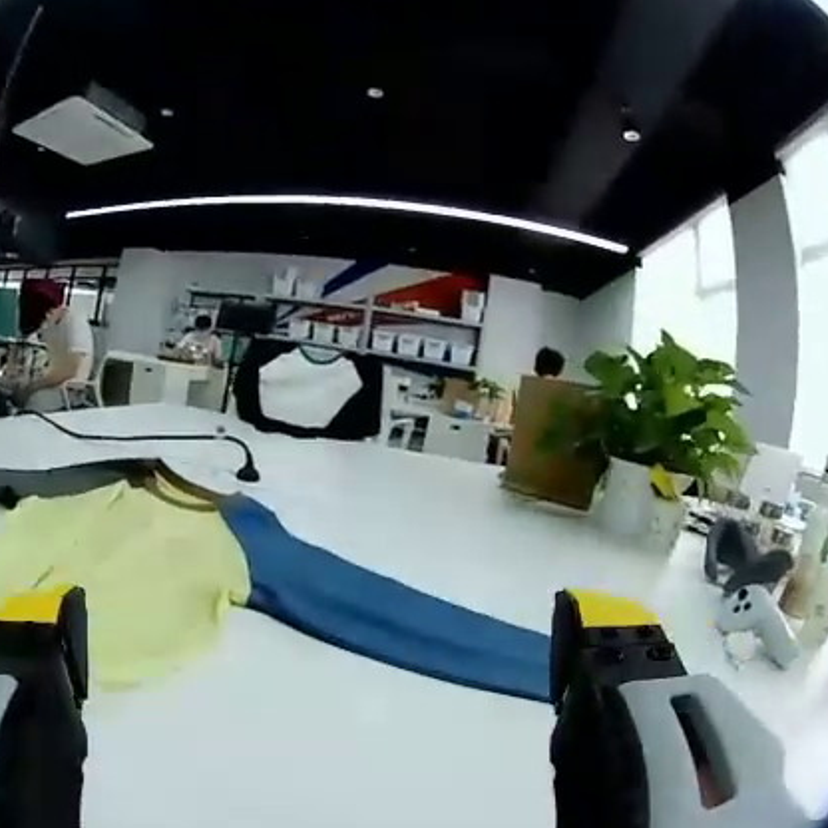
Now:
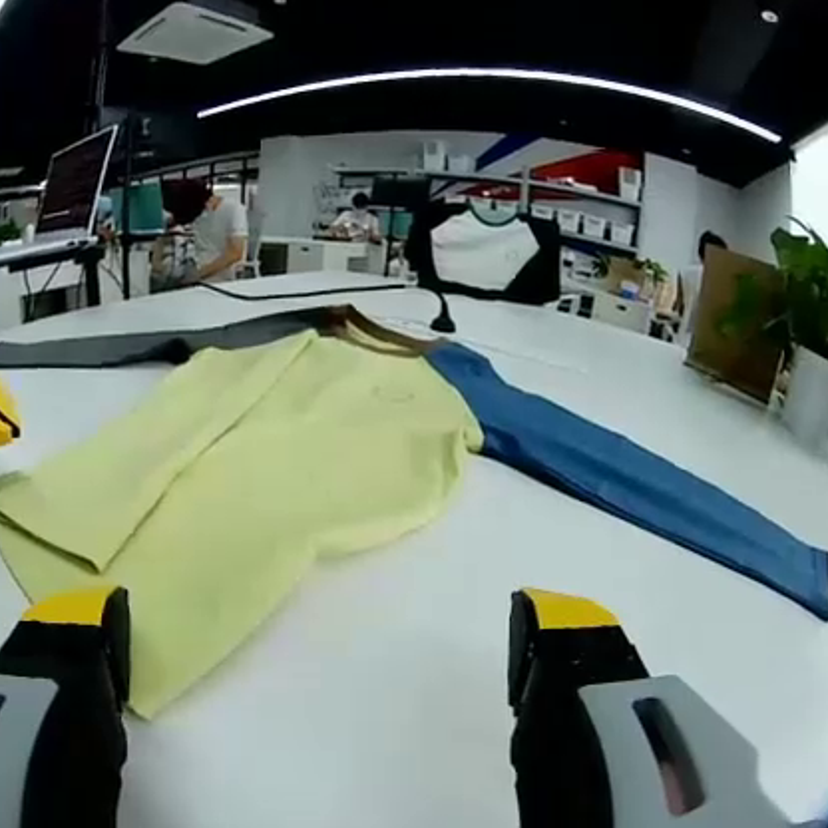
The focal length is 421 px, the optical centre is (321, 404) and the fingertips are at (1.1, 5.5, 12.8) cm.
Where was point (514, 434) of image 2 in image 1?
[276, 589]
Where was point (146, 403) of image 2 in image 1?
out of view
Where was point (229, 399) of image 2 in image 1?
[45, 545]
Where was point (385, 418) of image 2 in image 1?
[169, 571]
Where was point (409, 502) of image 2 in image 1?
[170, 649]
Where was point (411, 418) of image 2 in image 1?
[191, 571]
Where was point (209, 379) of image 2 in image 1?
[31, 526]
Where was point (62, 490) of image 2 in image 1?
out of view
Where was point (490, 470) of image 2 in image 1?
[247, 621]
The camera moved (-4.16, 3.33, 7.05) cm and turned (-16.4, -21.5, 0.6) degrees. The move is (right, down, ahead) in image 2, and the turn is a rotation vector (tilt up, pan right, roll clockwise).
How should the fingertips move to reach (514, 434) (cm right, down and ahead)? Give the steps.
Match in image 1: (276, 589)
Lens distortion: too large to triangulate
Estimated depth ~ 27.0 cm
Right of the camera ~ 13.5 cm
Down from the camera ~ 2.1 cm
From the fingertips = (right, down, depth) - fingertips = (13.5, 2.1, 27.0) - (1.1, 5.5, 12.8) = (12.4, -3.4, 14.2) cm
Would closing now pinch that exact spot? no
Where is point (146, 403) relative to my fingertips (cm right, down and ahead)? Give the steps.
Match in image 1: out of view, so can't triangulate
Estimated depth ~ 29.4 cm
Right of the camera ~ -13.0 cm
Down from the camera ~ -0.1 cm
From the fingertips = (right, down, depth) - fingertips = (-13.0, -0.1, 29.4) - (1.1, 5.5, 12.8) = (-14.1, -5.6, 16.6) cm
Would closing now pinch that exact spot? no
